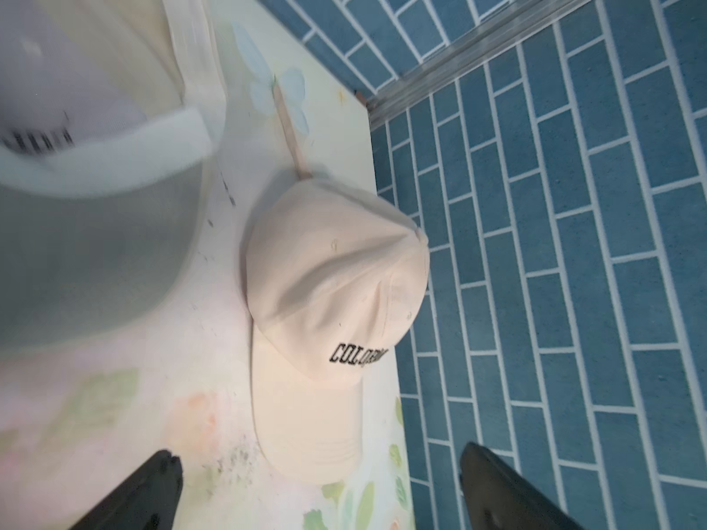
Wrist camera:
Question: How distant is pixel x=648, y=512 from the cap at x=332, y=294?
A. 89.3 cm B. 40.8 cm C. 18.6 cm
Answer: B

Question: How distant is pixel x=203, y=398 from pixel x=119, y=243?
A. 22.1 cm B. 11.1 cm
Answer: B

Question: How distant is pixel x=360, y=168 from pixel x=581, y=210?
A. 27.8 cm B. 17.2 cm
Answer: A

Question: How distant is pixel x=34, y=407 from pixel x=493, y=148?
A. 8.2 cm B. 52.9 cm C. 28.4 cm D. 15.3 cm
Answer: B

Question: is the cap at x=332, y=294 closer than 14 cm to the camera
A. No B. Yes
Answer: A

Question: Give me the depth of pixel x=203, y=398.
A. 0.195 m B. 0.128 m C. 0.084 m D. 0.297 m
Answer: A

